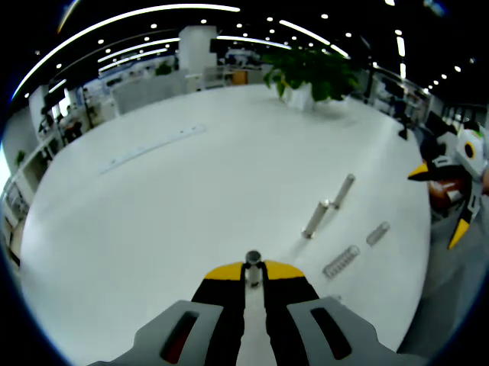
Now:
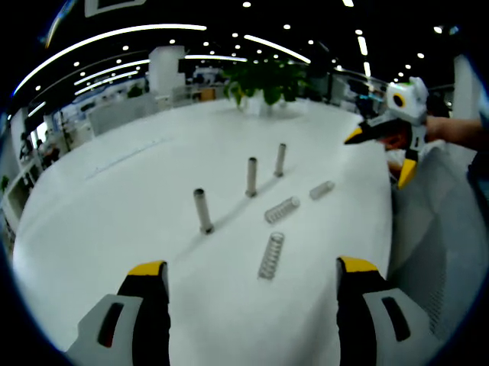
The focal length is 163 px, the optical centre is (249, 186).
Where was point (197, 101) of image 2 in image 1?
[229, 82]
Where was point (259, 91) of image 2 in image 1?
[306, 84]
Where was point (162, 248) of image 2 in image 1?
hidden
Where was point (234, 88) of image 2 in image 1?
[277, 76]
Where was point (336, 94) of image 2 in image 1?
[372, 92]
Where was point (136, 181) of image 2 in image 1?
[159, 190]
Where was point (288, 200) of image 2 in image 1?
[347, 251]
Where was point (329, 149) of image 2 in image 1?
[380, 168]
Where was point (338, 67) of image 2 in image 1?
[374, 64]
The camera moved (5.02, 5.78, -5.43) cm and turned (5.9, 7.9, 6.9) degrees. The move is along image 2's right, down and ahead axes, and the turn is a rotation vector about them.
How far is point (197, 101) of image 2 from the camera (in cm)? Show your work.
In image 1: (229, 82)
Lens distortion: too large to triangulate
Depth by eye: about 331.9 cm
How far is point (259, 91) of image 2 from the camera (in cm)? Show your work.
In image 1: (306, 84)
Lens distortion: too large to triangulate
Depth by eye: about 58.4 cm
